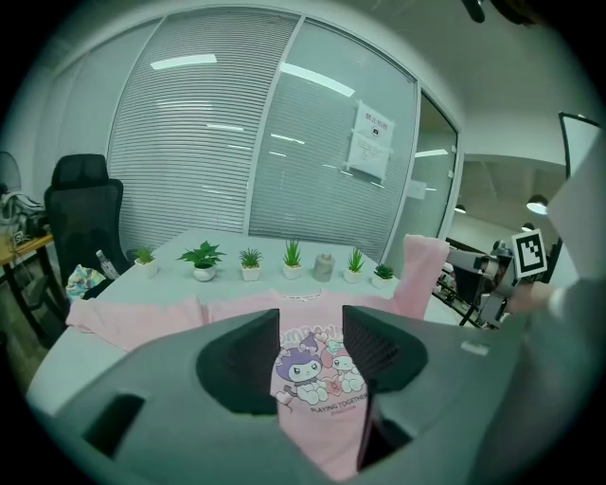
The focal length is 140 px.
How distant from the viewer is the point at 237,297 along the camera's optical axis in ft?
1.035

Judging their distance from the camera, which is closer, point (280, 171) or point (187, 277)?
point (187, 277)

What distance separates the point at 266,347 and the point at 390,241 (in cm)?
128.3

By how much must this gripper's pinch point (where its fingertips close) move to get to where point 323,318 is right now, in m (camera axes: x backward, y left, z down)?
(-0.196, -0.028, 0.130)

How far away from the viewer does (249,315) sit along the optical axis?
0.266 ft

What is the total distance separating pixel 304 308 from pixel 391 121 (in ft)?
4.186

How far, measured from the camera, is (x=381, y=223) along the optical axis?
1049 mm

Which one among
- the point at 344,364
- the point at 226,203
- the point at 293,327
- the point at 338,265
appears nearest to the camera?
the point at 344,364

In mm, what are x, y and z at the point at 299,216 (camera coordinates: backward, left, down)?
(-861, 50, -143)

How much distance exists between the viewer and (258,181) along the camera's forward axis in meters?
0.729

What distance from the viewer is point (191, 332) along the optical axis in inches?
1.93

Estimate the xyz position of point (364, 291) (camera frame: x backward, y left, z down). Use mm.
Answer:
(-455, -192, 176)

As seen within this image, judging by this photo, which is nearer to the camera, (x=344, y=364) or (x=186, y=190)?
(x=344, y=364)

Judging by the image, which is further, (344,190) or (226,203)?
(344,190)

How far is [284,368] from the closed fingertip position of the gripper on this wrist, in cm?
17.7

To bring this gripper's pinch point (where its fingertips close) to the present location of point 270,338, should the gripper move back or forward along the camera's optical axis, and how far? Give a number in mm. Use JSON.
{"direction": "back", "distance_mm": 31}

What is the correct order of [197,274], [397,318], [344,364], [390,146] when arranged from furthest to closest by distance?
[390,146] → [197,274] → [344,364] → [397,318]

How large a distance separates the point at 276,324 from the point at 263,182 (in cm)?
78.3

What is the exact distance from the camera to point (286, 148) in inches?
27.77

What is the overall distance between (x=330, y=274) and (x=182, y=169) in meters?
0.916

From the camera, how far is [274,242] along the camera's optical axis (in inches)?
28.55

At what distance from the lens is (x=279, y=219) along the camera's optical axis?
83.3 centimetres

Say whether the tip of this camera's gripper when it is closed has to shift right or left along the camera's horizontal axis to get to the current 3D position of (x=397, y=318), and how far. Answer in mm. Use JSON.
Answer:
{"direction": "right", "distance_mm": 39}

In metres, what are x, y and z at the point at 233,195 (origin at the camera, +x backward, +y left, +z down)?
(-0.712, 0.408, -0.242)

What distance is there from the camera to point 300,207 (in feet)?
2.768

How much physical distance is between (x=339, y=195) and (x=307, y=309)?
743 millimetres

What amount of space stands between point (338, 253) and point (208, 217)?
757 mm
